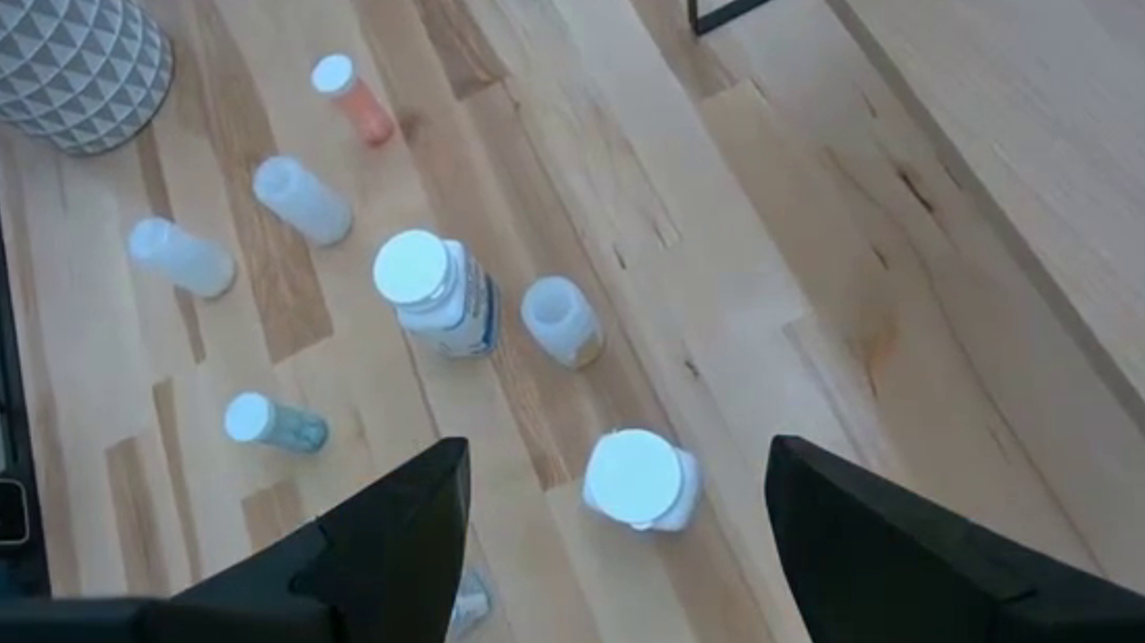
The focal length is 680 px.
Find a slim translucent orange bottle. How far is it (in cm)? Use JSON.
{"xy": [336, 80], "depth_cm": 40.7}
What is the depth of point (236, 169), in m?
0.484
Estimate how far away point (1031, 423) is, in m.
0.329
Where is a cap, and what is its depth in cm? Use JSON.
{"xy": [631, 479], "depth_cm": 28.2}
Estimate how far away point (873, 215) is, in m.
0.373
